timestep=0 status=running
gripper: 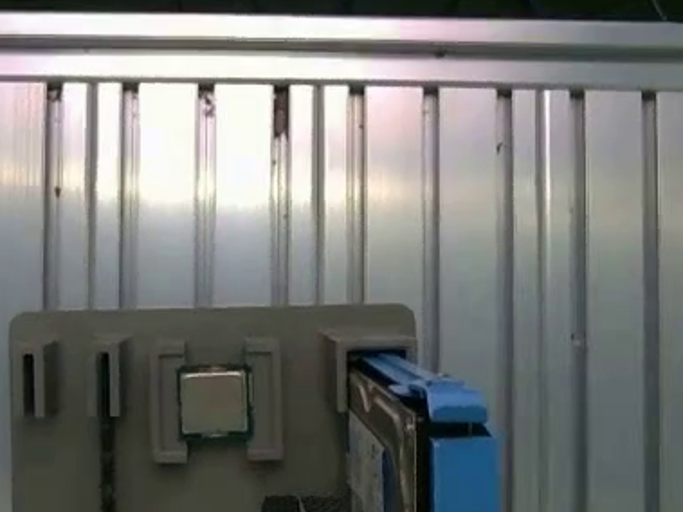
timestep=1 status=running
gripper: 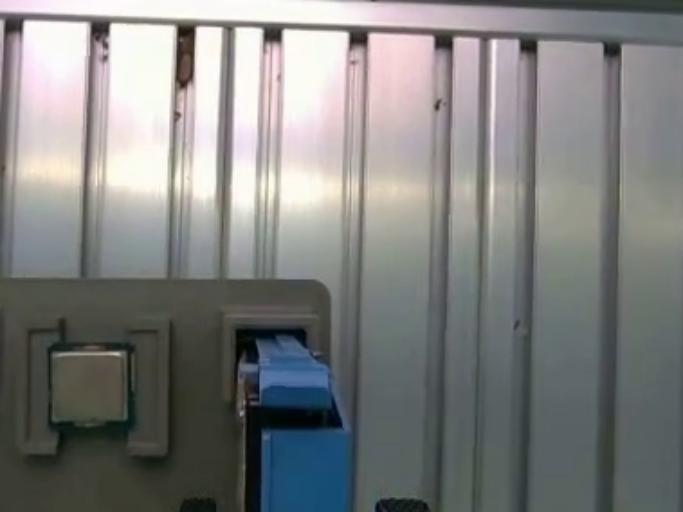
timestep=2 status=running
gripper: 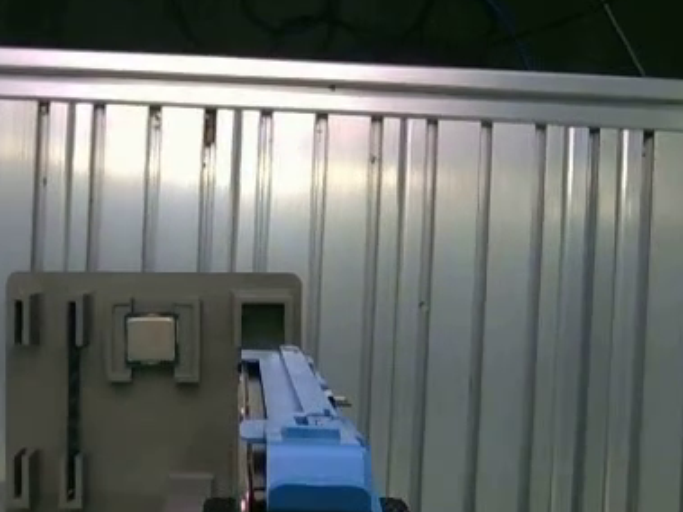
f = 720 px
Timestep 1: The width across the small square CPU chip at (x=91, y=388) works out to 3.4 cm.
